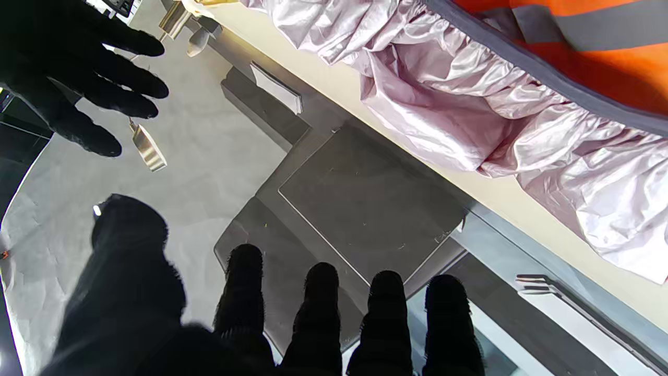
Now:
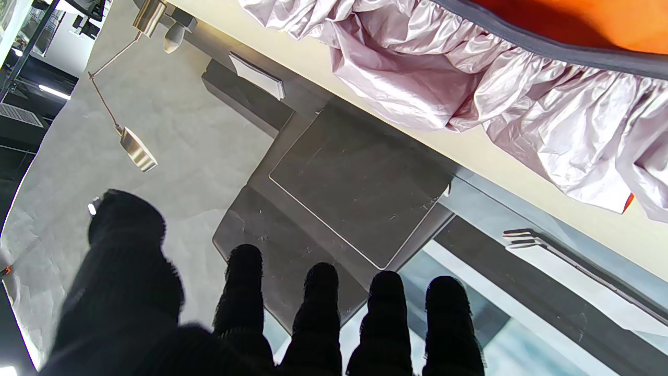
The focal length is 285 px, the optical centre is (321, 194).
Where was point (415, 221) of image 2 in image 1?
[424, 253]
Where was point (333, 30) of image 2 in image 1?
[368, 59]
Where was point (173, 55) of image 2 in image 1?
[194, 59]
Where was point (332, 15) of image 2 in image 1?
[369, 45]
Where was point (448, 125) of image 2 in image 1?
[479, 169]
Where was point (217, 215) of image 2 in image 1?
[221, 225]
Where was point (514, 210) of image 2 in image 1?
[529, 253]
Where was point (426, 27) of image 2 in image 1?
[470, 69]
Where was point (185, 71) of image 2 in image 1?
[204, 76]
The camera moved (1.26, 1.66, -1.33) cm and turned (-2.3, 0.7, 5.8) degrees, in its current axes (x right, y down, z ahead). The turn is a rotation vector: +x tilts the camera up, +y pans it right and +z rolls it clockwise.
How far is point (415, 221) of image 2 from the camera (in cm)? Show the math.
In image 1: (424, 253)
Lens distortion: small
Corrected for the turn = (424, 253) rotated by (2.3, -0.7, -5.8) degrees = (424, 231)
Parallax in y = 231 - 221 = 10 px
Pixels from centre = 231 - 194 = 37 px
Depth = (focal length · move down - pixels from centre · move ahead) / parallax = (285 · 1.66 - 37 · (-1.33)) / 10 = (473.1 - (-49.21)) / 10 = 522.31 / 10 = 52.2 cm
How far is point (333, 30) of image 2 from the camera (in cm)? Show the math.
In image 1: (368, 59)
Lens distortion: small
Corrected for the turn = (368, 59) rotated by (2.3, -0.7, -5.8) degrees = (351, 41)
Parallax in x = 351 - 333 = 18 px
Pixels from centre = 351 - 321 = 30 px
Depth = (focal length · move right - pixels from centre · move ahead) / parallax = (285 · 1.26 - 30 · (-1.33)) / 18 = (359.1 - (-39.9)) / 18 = 399 / 18 = 22.2 cm
